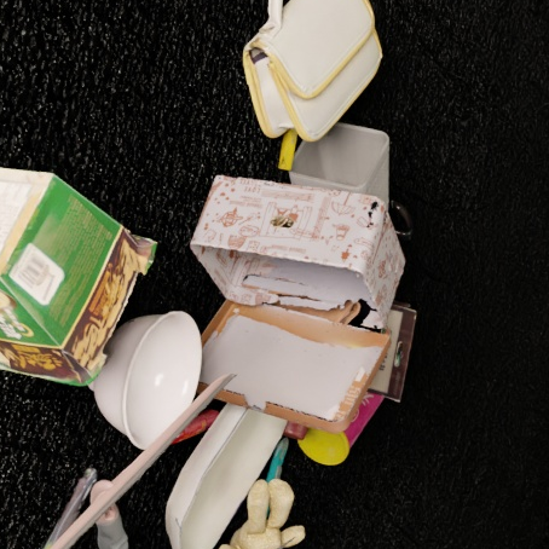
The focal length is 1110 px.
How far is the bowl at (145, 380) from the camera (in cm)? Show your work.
Edges: (103, 416), (196, 323)
Real span parallel to the image plane ≈ 11.0 cm
Span in pixels = sqrt((196 - 103)^2 + (416 - 323)^2) = 132 px
Distance = focal length * real span / span in pixels = 1110 * 11.0 / 132 = 92.5 cm
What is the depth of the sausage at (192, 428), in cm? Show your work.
Edges: (175, 444), (212, 408)
Real span parallel to the image plane ≈ 5.0 cm
Span in pixels = sqrt((212 - 175)^2 + (444 - 408)^2) = 52 px
Distance = focal length * real span / span in pixels = 1110 * 5.0 / 52 = 106.7 cm
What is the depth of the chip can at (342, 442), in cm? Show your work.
Edges: (300, 449), (390, 395)
Real span parallel to the image plane ≈ 13.7 cm
Span in pixels = sqrt((390 - 300)^2 + (449 - 395)^2) = 105 px
Distance = focal length * real span / span in pixels = 1110 * 13.7 / 105 = 144.8 cm
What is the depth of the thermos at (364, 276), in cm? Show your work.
Edges: (364, 193), (364, 329)
Real span parallel to the image plane ≈ 15.5 cm
Span in pixels = 329 - 193 = 136 px
Distance = focal length * real span / span in pixels = 1110 * 15.5 / 136 = 126.5 cm
